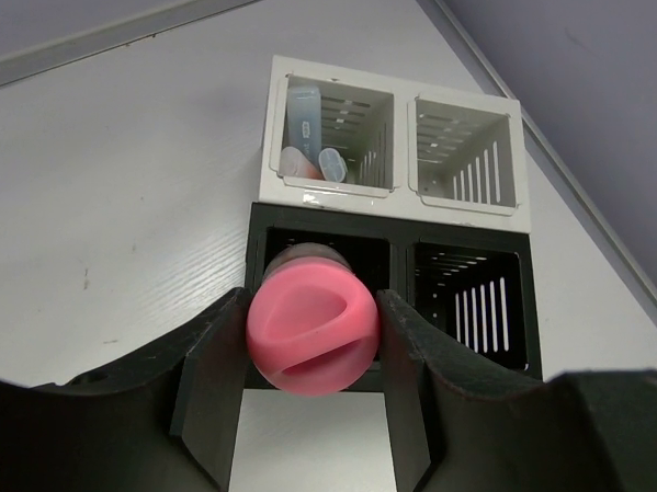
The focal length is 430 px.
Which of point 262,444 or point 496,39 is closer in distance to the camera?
point 262,444

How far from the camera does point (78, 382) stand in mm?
72

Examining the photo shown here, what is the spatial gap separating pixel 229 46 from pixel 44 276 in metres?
0.28

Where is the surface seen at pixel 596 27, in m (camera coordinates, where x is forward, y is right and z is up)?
(0.418, 0.263, 0.214)

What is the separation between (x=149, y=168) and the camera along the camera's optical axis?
0.38m

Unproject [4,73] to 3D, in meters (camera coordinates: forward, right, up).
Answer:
(0.382, -0.288, 0.153)

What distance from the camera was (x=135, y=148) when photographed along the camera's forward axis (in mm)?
383

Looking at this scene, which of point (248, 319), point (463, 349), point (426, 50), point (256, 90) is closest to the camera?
point (463, 349)

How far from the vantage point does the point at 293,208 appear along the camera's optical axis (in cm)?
25.9

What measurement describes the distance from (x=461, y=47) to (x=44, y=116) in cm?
44.7

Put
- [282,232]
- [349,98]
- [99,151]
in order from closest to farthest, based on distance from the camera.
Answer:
[282,232] → [349,98] → [99,151]

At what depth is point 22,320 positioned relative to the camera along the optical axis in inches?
12.77

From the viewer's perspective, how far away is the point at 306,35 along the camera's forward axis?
1.490ft

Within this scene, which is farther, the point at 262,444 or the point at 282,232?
the point at 262,444

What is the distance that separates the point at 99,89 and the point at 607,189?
0.54 m

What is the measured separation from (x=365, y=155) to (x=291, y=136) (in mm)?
78

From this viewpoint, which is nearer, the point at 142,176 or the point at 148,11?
the point at 142,176

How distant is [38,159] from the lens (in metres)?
0.36

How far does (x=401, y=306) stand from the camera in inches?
4.82

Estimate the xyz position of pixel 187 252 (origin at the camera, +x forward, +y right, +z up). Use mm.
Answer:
(367, -121, -6)

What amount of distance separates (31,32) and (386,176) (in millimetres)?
355

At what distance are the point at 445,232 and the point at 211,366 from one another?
0.21 m

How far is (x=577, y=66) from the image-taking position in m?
0.45
